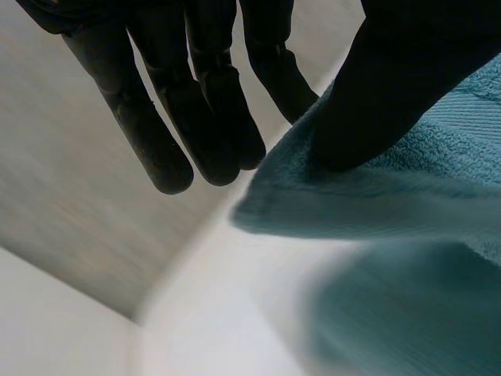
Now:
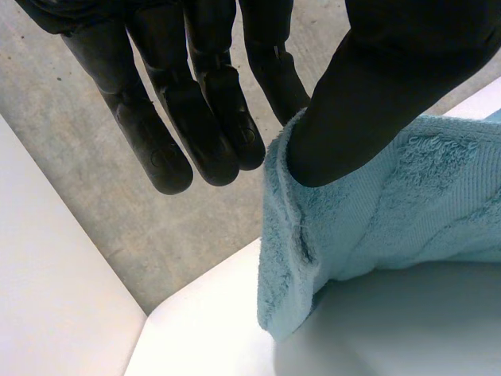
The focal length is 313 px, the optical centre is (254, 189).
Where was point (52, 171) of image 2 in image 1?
out of view
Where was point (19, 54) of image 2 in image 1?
out of view
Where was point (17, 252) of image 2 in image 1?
out of view
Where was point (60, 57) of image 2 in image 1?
out of view
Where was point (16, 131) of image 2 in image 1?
out of view
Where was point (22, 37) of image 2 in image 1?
out of view
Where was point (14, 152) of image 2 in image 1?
out of view
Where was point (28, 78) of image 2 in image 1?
out of view
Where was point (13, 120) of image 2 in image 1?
out of view
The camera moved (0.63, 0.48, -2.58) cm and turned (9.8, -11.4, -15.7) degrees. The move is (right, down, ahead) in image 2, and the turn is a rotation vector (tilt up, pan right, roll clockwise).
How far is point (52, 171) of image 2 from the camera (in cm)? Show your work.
Same point in image 1: out of view, so can't triangulate
Depth ≈ 59.4 cm
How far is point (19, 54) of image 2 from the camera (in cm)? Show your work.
Same point in image 1: out of view, so can't triangulate
Depth ≈ 57.2 cm
